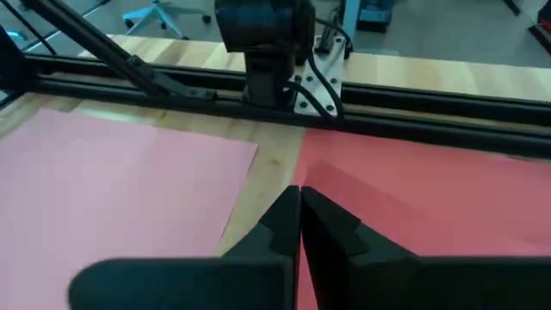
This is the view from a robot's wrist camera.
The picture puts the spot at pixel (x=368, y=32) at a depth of 217.8 cm.
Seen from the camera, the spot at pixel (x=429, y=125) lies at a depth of 31.1 cm.
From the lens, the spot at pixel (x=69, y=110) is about 36.4 cm away.
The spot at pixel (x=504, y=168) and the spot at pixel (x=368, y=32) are 218.9 cm apart.
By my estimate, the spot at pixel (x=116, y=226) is 24.8 cm from the camera.
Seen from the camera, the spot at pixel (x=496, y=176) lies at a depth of 27.4 cm.
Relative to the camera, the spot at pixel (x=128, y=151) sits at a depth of 31.1 cm.
